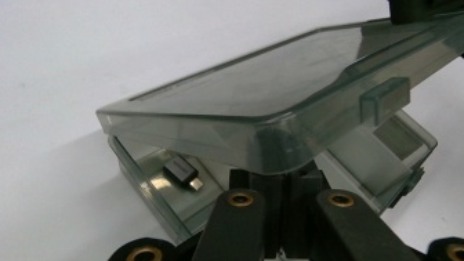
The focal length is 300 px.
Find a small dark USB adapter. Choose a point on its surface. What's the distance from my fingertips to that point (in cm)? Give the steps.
Where the fingertips would meet: at (279, 171), depth ≈ 11.2 cm
Small dark USB adapter: at (180, 171), depth ≈ 19.3 cm
Forward = object depth − fingertip depth = 19.3 − 11.2 = 8.1 cm
Right of the fingertips ≈ -5.6 cm
Down from the fingertips ≈ 0.5 cm
Straight-line distance = √(forward² + right² + down²) = √(8.1² + (-5.6)² + 0.5²) = 9.9 cm
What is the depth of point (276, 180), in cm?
8.3
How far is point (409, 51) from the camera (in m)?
0.095
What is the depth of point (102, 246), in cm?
16.5
